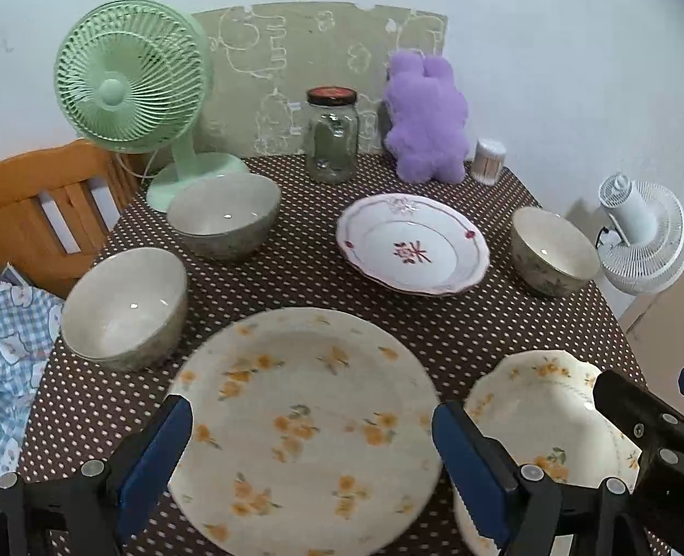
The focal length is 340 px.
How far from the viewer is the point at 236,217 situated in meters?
0.375

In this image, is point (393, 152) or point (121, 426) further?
point (393, 152)

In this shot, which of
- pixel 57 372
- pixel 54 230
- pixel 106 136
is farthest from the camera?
pixel 54 230

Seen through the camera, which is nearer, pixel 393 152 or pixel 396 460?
pixel 396 460

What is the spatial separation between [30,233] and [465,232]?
2.959 feet

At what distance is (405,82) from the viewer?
44.7 centimetres

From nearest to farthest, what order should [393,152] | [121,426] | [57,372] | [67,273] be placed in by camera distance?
[121,426] < [57,372] < [393,152] < [67,273]

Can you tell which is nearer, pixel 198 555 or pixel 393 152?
pixel 198 555

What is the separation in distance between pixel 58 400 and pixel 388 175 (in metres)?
0.540

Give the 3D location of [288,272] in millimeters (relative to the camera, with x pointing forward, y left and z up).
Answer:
(358, 57, 6)

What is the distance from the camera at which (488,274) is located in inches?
14.69

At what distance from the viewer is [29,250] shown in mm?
570

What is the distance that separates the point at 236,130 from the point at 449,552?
0.634 metres

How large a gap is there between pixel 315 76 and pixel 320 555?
0.596 meters

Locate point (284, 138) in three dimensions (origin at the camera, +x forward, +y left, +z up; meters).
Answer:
(0.553, 0.096, 0.249)

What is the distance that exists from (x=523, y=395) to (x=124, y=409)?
0.350 meters

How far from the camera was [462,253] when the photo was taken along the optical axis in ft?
1.230

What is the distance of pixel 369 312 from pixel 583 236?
0.292 m

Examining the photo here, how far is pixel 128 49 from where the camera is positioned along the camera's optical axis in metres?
0.232

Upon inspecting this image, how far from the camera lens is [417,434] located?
211 mm

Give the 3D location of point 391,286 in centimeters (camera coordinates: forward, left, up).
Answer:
(30.6, -4.6, -0.7)

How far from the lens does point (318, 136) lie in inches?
16.98

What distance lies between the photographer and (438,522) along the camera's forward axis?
0.189 meters
